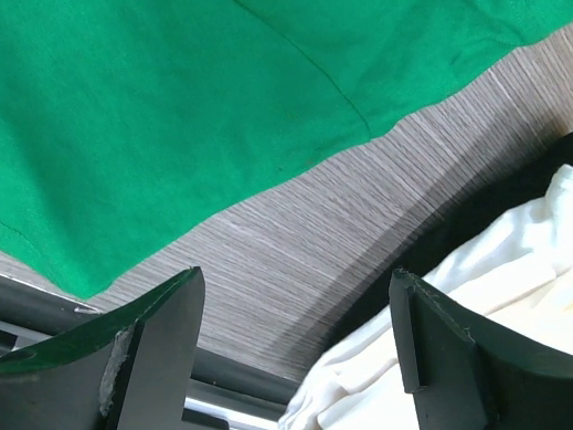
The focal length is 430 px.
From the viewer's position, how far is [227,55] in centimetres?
17.0

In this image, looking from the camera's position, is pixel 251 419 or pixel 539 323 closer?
pixel 539 323

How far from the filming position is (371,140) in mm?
214

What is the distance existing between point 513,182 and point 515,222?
0.04 meters

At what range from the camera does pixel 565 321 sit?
190mm

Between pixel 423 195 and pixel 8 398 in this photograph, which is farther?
pixel 423 195

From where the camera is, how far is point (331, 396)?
9.86 inches

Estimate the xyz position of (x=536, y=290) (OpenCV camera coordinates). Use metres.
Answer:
(0.121, 0.036, 0.202)

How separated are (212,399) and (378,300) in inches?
5.64

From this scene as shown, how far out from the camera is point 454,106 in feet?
0.70

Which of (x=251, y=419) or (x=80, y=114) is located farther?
(x=251, y=419)

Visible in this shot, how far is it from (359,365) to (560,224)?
126mm

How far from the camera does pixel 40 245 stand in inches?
6.94

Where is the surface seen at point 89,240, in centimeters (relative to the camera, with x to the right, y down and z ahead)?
(-8.0, 1.0, 17.9)

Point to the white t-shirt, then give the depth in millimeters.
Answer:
[526, 283], 201 millimeters

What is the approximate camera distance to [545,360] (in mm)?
67

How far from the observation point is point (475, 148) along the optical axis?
0.759ft

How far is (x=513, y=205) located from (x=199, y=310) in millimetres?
169
